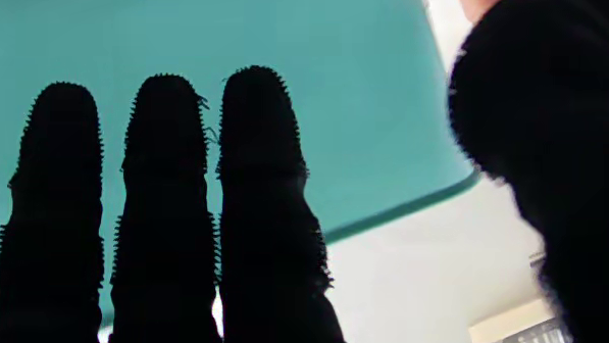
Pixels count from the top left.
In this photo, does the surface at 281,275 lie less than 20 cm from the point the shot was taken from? Yes
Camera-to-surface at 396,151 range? The depth is 24.2 cm.
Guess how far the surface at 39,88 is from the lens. 16.9 cm.
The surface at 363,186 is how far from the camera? 23.2 cm from the camera.
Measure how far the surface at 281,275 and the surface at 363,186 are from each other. About 14.2 cm apart.
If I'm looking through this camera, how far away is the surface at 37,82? The surface at 37,82 sits about 16.8 cm away.
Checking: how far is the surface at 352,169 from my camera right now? It's roughly 23.0 cm from the lens.
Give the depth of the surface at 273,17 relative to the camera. Depth: 21.5 cm.
